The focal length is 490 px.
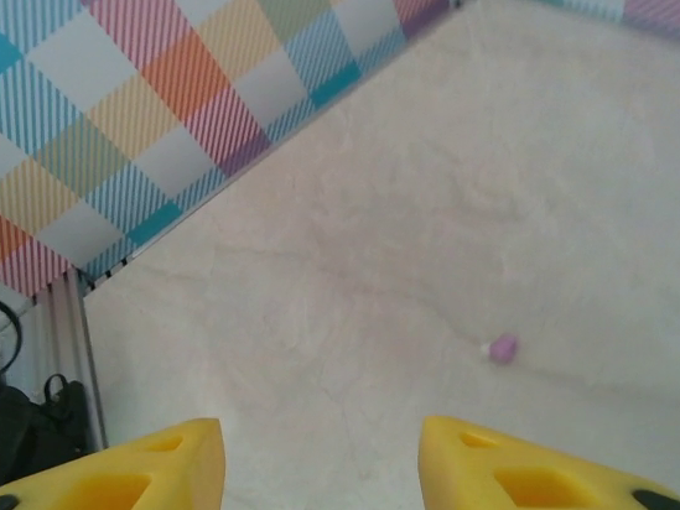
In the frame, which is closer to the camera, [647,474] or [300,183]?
[647,474]

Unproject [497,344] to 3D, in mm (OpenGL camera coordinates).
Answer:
(121, -70, -383)

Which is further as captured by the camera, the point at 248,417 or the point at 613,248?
the point at 248,417

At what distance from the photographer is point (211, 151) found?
70.6 centimetres

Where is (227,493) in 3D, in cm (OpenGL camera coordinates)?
(-9.8, -20.6, -41.2)

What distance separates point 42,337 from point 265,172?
376 millimetres

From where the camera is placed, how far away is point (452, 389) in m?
0.389

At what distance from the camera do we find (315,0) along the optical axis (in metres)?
0.653

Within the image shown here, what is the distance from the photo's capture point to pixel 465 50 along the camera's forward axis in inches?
24.48

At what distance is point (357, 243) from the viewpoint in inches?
20.16

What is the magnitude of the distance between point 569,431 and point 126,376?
1.456 ft

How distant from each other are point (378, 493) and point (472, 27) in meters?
0.566

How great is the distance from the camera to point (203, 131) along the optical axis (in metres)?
0.681

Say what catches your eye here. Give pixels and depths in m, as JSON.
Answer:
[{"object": "lilac earbud", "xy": [503, 349], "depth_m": 0.379}]

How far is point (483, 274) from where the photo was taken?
1.429 feet

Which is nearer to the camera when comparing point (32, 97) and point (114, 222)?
point (32, 97)

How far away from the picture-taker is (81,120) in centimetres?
59.1

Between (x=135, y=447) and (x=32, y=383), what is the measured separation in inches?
25.09
